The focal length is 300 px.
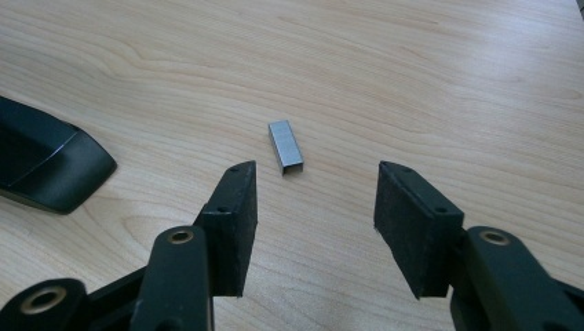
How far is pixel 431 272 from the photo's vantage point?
0.237ft

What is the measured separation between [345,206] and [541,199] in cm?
11.7

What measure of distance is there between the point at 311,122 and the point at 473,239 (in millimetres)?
147

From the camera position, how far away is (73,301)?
0.172 feet

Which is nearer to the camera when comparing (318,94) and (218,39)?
(318,94)

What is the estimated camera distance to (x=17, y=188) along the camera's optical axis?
151 mm

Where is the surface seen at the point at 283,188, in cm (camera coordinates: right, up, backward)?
(-0.5, -1.3, -17.2)

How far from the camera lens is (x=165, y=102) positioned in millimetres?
208

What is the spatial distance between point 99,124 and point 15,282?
9.8cm

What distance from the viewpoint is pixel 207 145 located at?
187 millimetres

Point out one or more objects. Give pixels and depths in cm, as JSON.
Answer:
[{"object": "staple strip", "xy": [285, 146], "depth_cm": 17.6}]

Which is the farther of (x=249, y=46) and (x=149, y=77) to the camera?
(x=249, y=46)

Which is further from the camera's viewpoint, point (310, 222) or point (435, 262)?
point (310, 222)

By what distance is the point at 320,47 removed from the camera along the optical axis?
25.5 centimetres

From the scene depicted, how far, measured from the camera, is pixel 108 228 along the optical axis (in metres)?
0.15

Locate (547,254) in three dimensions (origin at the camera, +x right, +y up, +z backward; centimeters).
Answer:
(13.3, -4.6, -15.4)

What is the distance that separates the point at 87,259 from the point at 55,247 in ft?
0.06

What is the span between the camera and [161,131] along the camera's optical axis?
193 millimetres
